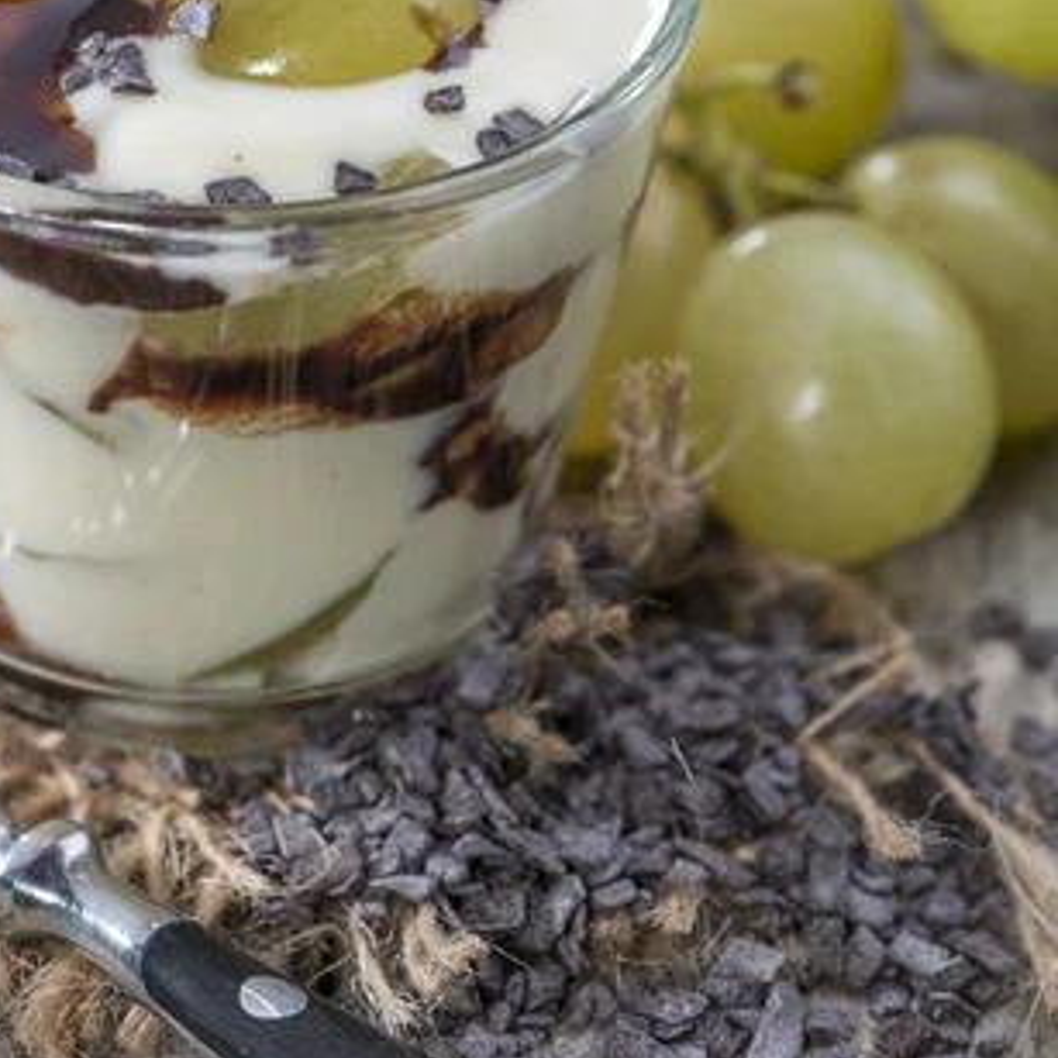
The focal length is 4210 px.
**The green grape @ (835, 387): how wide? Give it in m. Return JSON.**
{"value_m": 0.024}

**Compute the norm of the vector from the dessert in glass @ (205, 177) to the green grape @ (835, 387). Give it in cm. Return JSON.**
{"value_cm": 6.6}

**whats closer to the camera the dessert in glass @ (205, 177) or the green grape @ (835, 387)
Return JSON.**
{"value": "dessert in glass"}

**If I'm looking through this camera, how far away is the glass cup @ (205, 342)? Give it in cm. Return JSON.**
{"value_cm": 28.3}

